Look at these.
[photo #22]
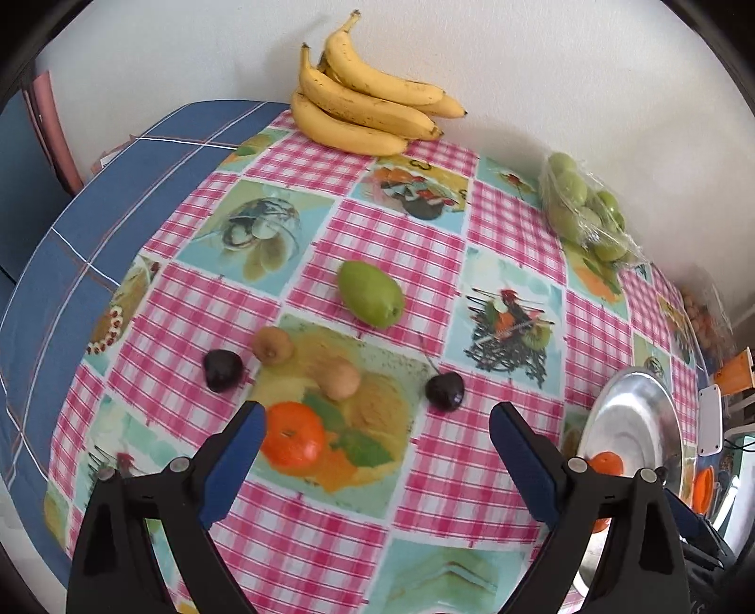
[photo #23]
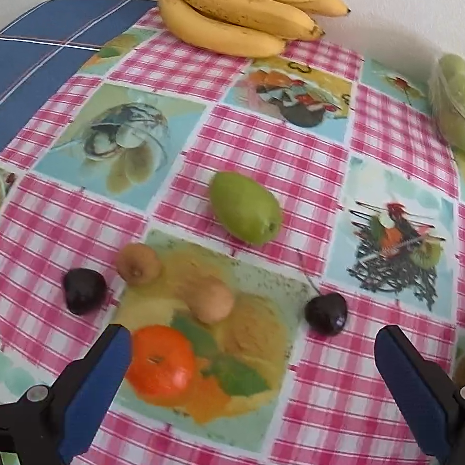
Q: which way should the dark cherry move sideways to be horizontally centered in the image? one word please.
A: right
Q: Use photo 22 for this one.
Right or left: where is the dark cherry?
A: left
